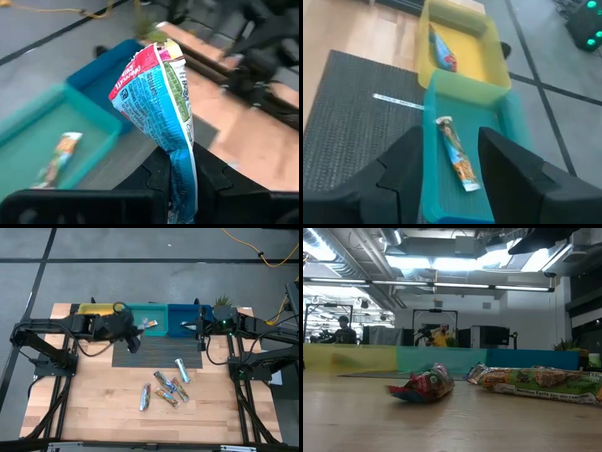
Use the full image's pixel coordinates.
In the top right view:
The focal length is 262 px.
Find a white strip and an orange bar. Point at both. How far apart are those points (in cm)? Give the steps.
White strip: pixel (398, 101), depth ~ 48.6 cm
Orange bar: pixel (455, 155), depth ~ 43.7 cm
Gap across the image ~ 13.5 cm
Depth gap = 48.6 - 43.7 = 4.9 cm
Distance = sqrt(gap across the image**2 + depth gap**2) = sqrt(13.5**2 + 4.9**2) = 14.4 cm
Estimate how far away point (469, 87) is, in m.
0.513
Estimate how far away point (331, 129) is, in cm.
40.4
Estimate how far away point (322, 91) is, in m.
0.438
